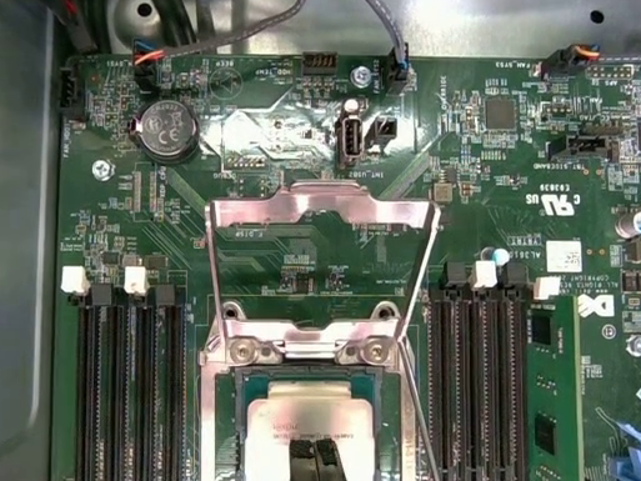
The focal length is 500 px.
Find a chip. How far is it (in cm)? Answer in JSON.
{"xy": [500, 110], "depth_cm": 18.4}
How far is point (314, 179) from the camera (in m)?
0.18
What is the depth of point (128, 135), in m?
0.18
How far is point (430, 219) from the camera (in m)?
0.13
